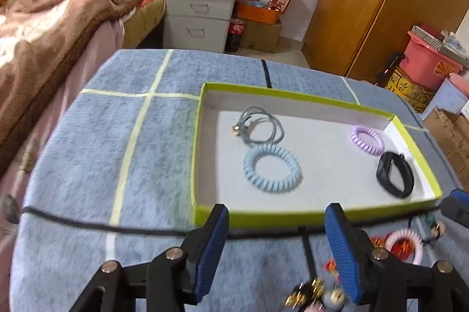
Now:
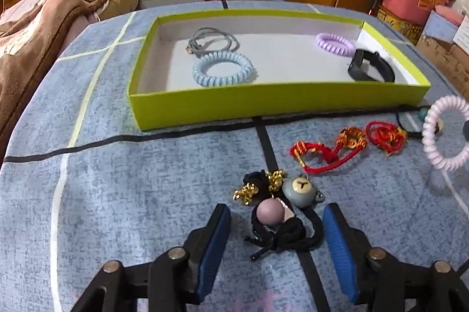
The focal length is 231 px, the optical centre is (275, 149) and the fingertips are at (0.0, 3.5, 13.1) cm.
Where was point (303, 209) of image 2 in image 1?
out of view
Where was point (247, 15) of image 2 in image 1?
[294, 99]
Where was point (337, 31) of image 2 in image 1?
[370, 123]
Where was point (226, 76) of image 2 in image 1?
[277, 180]
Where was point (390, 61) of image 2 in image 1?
[411, 163]
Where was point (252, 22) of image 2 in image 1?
[297, 106]
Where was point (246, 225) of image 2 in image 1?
out of view
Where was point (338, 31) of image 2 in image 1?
[370, 123]
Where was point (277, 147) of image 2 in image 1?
[317, 258]
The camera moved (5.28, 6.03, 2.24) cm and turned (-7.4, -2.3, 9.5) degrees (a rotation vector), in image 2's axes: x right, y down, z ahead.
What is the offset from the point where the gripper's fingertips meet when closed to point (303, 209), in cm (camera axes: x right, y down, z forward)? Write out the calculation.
Match in image 1: out of view, so can't triangulate
Depth by eye ≈ 12.9 cm
Right of the camera = (x − centre x) × depth ÷ focal length = (303 − 275) × 12.9 ÷ 231 = 1.6 cm
Down from the camera = (y − centre y) × depth ÷ focal length = (209 − 149) × 12.9 ÷ 231 = 3.4 cm
From the fingertips = (right, down, depth) − fingertips = (1.6, 3.4, 12.9) − (0.0, 3.5, 13.1) = (1.6, -0.1, -0.2) cm
If I closed now, would that point be between the fingertips? yes
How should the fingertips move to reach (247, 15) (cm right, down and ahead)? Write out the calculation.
Match in image 1: (294, 99)
Lens distortion: too large to triangulate
Depth by eye ≈ 23.7 cm
Right of the camera ≈ -3.3 cm
Down from the camera ≈ -15.8 cm
From the fingertips = (right, down, depth) − fingertips = (-3.3, -15.8, 23.7) − (0.0, 3.5, 13.1) = (-3.3, -19.3, 10.6) cm
If I closed now, would that point be between the fingertips? no
